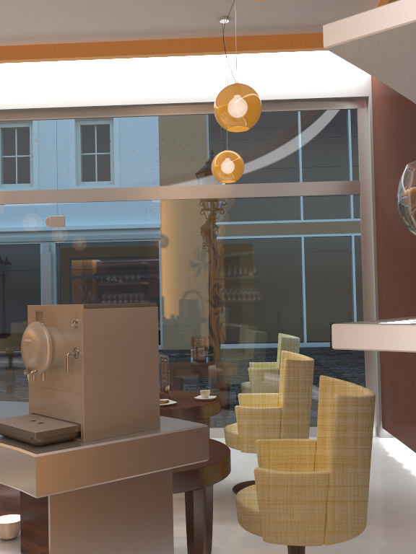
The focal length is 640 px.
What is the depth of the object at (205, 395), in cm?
488.1
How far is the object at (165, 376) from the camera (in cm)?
498.7
